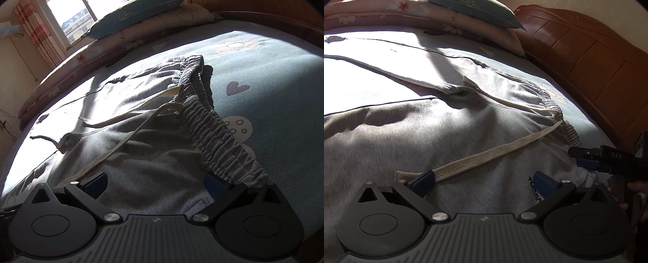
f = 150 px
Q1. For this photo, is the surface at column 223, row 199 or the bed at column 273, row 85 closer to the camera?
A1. the surface at column 223, row 199

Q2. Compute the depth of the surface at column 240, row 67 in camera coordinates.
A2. 232 mm

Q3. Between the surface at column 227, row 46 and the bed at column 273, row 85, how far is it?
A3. 243 mm

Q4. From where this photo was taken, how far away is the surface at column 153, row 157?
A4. 170 mm

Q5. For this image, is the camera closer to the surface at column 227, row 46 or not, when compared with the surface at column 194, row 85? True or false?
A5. false

